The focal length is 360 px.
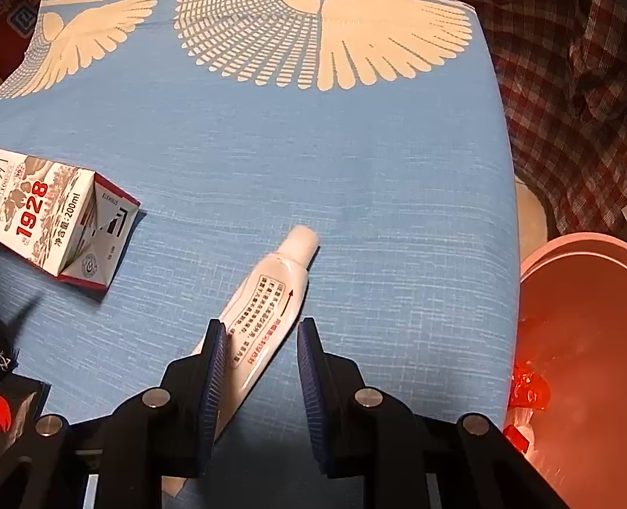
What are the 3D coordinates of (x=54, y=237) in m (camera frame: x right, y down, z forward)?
(-0.107, -0.007, 0.121)

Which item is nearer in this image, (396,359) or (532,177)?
(396,359)

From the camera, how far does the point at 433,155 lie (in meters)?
0.172

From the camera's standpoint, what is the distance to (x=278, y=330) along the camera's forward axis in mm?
129

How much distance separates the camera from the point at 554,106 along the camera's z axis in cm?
42.1

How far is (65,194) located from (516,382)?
0.406m

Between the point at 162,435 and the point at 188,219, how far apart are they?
0.117 meters

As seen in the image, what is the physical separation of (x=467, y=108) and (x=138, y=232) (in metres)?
0.197

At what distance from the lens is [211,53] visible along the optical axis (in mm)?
234

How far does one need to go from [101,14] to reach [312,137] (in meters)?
0.308

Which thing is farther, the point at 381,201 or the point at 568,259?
the point at 568,259

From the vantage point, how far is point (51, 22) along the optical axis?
0.896ft

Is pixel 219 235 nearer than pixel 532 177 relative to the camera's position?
Yes

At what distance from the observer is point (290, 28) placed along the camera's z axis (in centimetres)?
24.2

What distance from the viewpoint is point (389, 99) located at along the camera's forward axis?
19.7cm

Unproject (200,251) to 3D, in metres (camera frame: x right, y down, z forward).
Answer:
(-0.050, -0.001, 0.155)

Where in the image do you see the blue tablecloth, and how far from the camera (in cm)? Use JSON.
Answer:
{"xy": [290, 165], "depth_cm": 17.6}

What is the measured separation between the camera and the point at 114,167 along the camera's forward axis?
0.183 metres

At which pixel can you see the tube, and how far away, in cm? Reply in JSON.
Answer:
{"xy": [268, 296], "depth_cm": 13.3}
